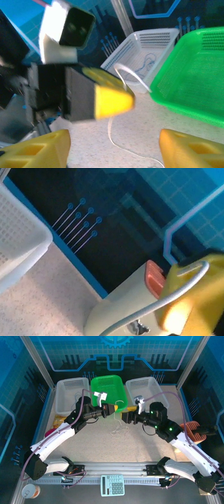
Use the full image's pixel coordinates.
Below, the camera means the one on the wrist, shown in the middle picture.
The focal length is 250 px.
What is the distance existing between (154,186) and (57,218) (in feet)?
1.00

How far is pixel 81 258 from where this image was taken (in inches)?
30.67

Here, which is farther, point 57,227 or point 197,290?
point 57,227

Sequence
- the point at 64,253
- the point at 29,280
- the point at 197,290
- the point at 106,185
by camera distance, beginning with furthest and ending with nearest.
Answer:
the point at 64,253, the point at 106,185, the point at 29,280, the point at 197,290

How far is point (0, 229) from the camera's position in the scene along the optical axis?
0.54m

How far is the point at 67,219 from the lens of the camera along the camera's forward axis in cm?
76.6

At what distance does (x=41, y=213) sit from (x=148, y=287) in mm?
469

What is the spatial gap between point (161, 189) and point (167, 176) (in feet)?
0.11

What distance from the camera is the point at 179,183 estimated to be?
64.3 centimetres

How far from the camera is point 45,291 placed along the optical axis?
564 mm

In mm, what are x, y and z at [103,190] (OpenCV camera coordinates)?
(-26, -170, 710)

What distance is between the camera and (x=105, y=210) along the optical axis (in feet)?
2.37

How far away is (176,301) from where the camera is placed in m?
0.12

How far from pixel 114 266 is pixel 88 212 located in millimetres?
177

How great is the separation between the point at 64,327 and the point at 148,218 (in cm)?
35.8

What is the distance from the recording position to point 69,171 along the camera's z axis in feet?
2.40

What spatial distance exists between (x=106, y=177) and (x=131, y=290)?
13.56 inches

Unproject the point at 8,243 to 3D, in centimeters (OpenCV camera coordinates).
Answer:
(-23.3, -1.8, 54.2)

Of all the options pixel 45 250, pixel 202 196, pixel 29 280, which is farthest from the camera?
pixel 202 196

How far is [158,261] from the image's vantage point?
2.304 ft

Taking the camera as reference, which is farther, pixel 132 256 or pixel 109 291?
pixel 109 291

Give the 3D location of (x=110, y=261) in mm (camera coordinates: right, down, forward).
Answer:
(-5, 30, 749)
